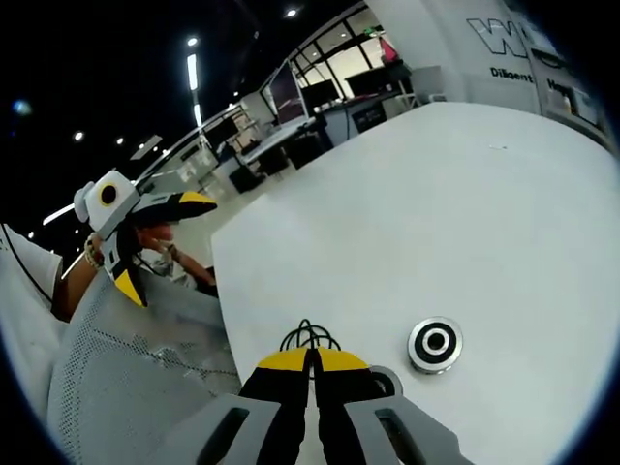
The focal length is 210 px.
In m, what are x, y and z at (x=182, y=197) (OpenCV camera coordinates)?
(-0.147, -0.057, 0.194)

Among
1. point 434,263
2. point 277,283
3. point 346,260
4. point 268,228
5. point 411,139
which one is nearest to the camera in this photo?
point 434,263

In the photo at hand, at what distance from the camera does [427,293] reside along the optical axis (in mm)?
157

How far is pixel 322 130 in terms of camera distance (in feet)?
2.299

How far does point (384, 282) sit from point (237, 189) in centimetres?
383.2

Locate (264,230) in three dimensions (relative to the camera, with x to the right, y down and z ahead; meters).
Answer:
(-0.090, -0.032, 0.379)

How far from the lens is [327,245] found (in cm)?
26.4

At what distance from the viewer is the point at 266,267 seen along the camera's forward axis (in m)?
0.288

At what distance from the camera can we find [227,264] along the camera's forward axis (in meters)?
0.352

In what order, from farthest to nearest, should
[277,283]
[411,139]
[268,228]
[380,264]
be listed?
[411,139]
[268,228]
[277,283]
[380,264]

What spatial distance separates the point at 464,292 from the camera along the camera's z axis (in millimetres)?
137

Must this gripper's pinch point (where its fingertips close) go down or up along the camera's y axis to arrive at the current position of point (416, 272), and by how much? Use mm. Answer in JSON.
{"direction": "up", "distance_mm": 37}

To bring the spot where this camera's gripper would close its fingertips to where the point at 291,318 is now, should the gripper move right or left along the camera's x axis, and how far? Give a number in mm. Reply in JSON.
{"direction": "left", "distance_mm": 26}

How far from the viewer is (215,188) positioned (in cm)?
448.7

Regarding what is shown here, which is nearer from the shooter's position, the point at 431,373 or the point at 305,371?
the point at 305,371

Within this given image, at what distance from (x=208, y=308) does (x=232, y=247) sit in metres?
0.149

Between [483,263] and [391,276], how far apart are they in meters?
0.097

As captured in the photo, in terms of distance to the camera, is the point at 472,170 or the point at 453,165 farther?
the point at 453,165

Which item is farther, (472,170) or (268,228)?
(268,228)

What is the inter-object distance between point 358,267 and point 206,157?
563.5 centimetres

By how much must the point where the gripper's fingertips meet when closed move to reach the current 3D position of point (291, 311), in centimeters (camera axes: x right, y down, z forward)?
(-2.7, 0.7, 8.6)

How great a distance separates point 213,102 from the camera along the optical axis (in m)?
3.595

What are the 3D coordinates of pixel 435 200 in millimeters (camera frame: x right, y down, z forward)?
(165, -63, 234)

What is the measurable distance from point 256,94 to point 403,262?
5823 mm

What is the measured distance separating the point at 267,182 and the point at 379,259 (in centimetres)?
337.0

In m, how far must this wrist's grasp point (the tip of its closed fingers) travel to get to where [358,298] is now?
0.075

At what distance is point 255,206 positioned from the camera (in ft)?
1.670
